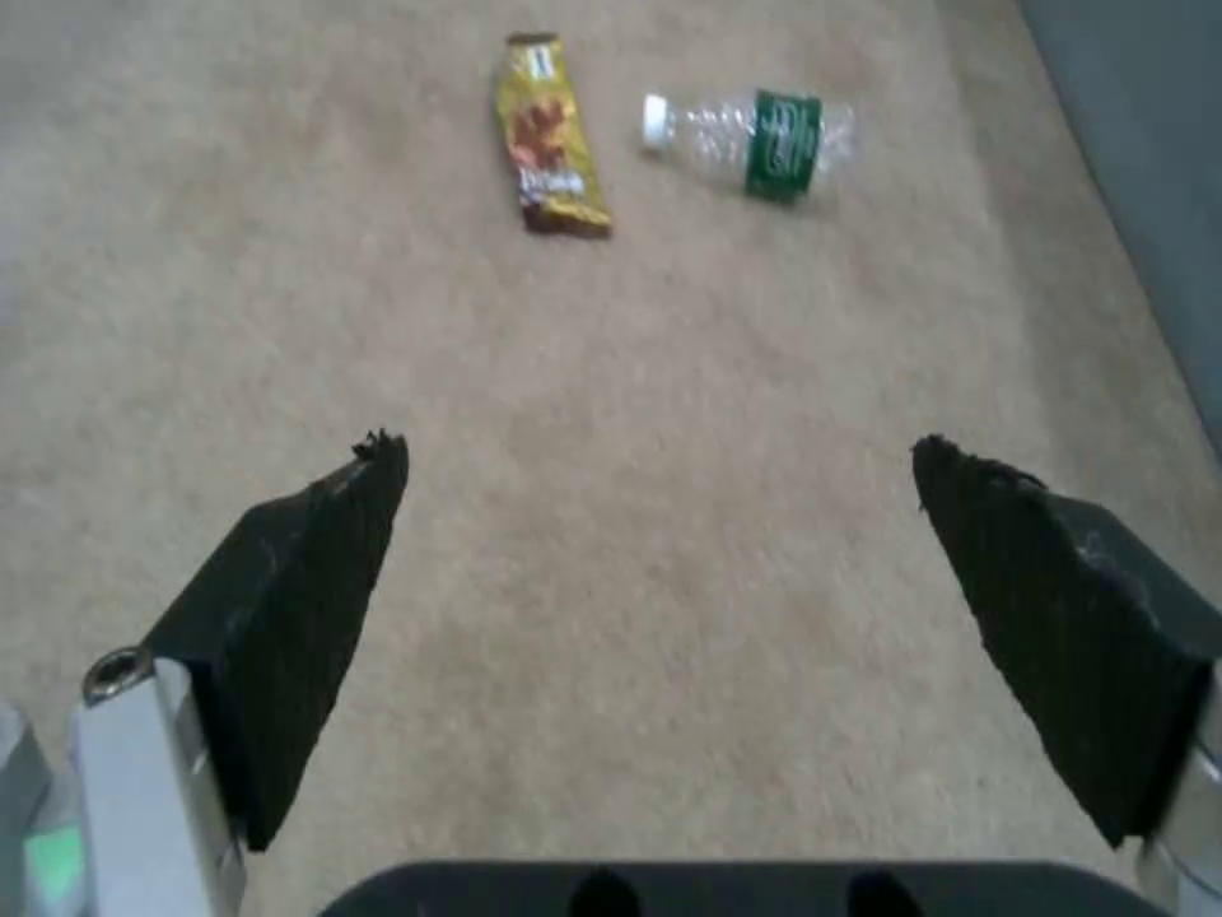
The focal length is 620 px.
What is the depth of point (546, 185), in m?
0.47
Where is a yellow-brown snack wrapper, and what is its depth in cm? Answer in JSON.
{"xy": [536, 99], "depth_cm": 52.8}
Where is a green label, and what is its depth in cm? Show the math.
Position in the image: (787, 119)
Opposite edges: (751, 143), (816, 151)
Size in pixels = sqrt((816 - 751)^2 + (151 - 143)^2) = 65 px
Physical size ≈ 5.1 cm
Distance = focal length * physical size / size in pixels = 620 * 5.1 / 65 = 48.6 cm
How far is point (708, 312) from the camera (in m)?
0.45
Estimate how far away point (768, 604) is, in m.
0.34
